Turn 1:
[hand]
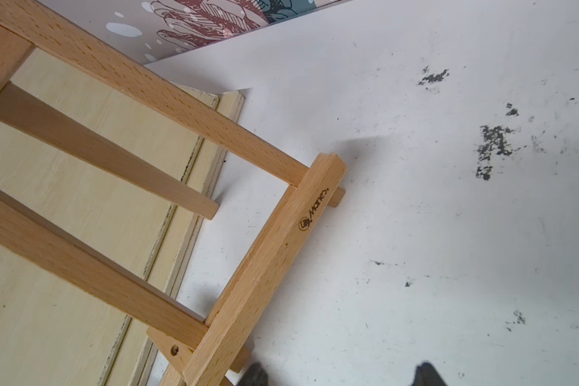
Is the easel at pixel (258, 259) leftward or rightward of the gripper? Left
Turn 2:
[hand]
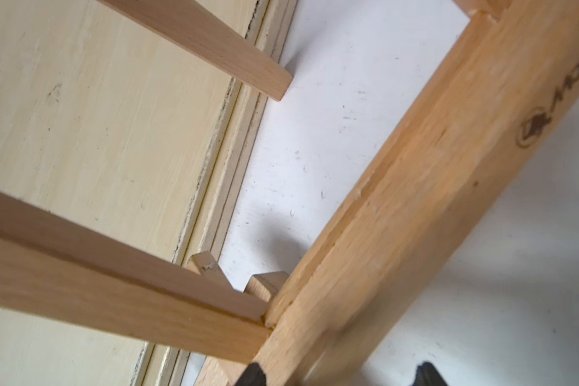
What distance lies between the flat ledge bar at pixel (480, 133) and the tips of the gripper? Around 7.6 centimeters
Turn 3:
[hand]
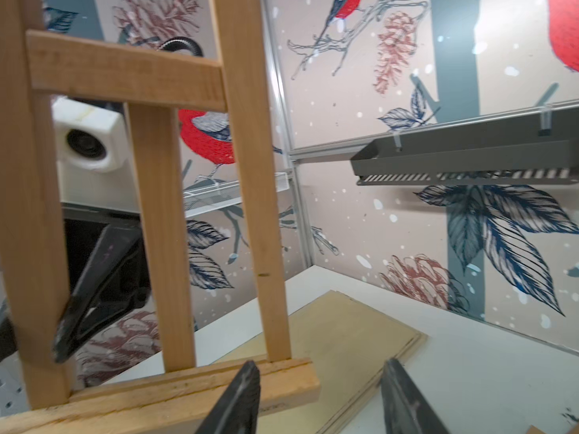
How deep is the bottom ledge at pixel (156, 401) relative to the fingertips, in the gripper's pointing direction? Around 3.2 centimeters
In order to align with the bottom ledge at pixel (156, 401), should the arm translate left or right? Left
